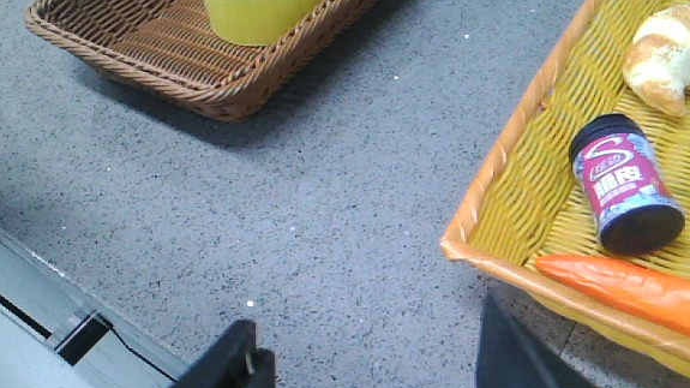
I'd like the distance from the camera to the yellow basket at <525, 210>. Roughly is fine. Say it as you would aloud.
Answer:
Thirty-six centimetres
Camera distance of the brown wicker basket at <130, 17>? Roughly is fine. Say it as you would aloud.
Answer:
Fifty-eight centimetres
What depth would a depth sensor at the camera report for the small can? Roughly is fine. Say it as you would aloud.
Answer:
Thirty-three centimetres
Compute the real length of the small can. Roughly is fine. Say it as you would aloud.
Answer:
Nine centimetres
